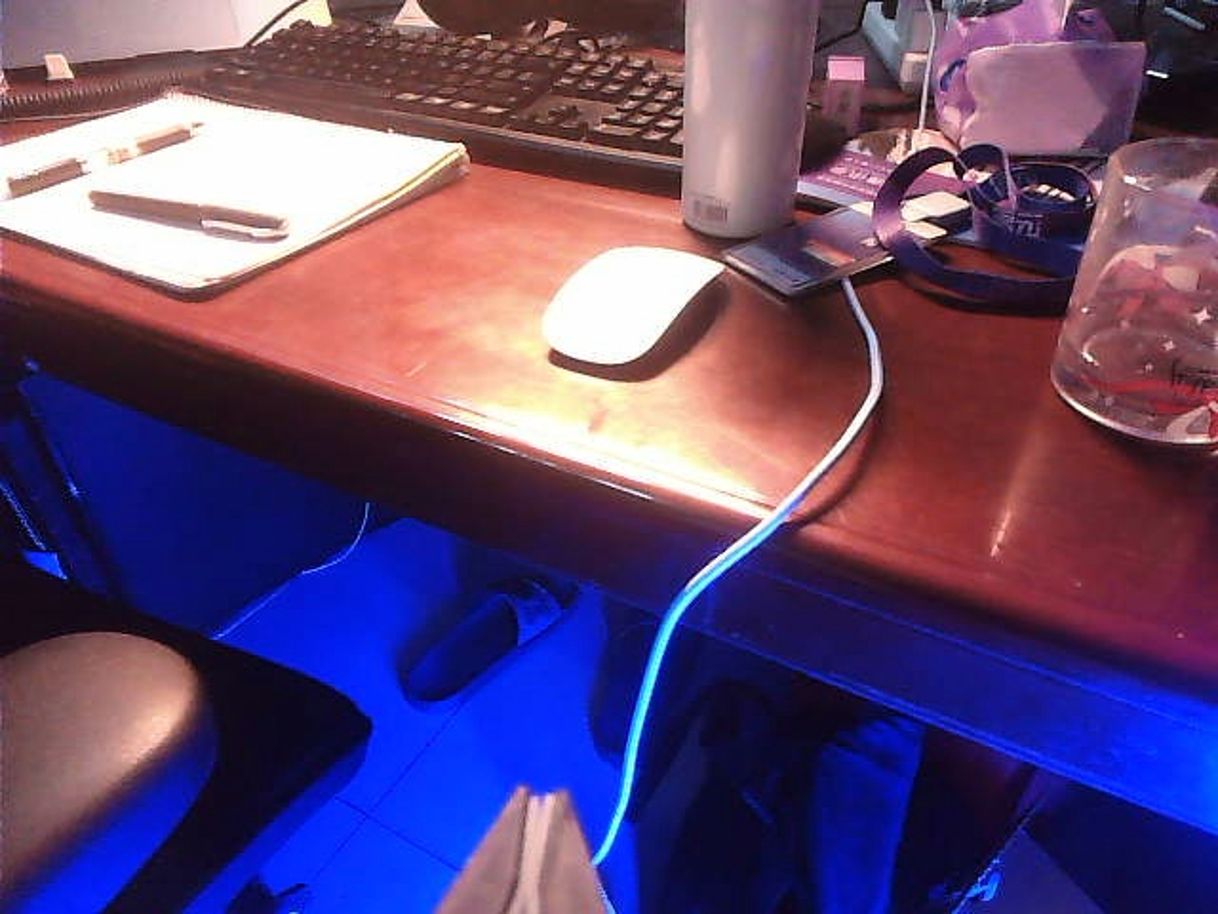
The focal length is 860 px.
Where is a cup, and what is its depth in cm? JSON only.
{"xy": [1146, 286], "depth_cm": 29.8}
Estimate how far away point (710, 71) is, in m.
0.434
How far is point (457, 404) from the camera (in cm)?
35.2
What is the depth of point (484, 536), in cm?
36.1
